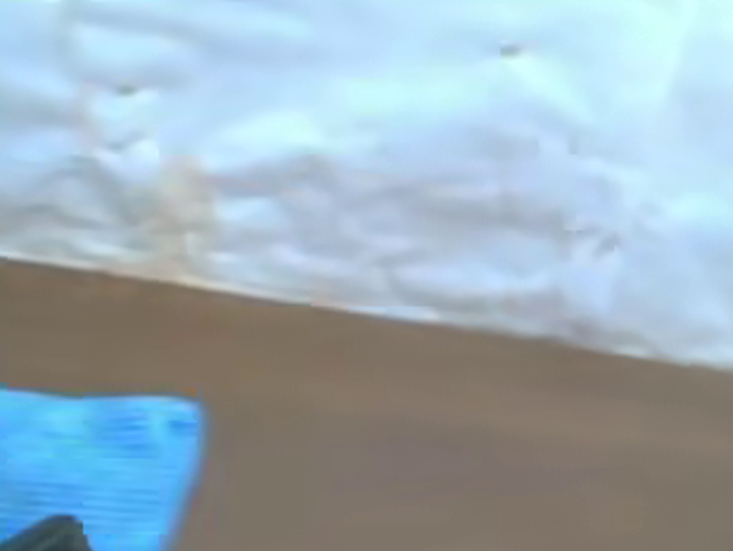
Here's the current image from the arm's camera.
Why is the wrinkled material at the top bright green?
The wrinkled material at the top is actually white, with some tan stains.

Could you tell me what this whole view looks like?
It is a blurry close view of a brown surface, with wrinkled white material stretching across the upper part. A bright blue piece with fine lines on it sits at the lower left, and a small dark tip pokes in at the corner below it.

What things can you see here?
Wrinkled white material, brown surface, blue ridged piece, dark tip

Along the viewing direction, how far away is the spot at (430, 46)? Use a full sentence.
The camera's distance to the spot at (430, 46) comes out to 61.5 cm.

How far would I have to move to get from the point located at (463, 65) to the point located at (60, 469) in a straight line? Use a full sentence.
In the real scene, the point located at (463, 65) and the point located at (60, 469) are separated by 41.2 cm, point to point.

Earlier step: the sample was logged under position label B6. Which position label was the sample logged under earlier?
Position B6

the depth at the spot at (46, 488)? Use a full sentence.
The spot at (46, 488) is at a depth of 44.9 cm.

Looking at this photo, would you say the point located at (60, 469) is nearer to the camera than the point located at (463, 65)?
yes

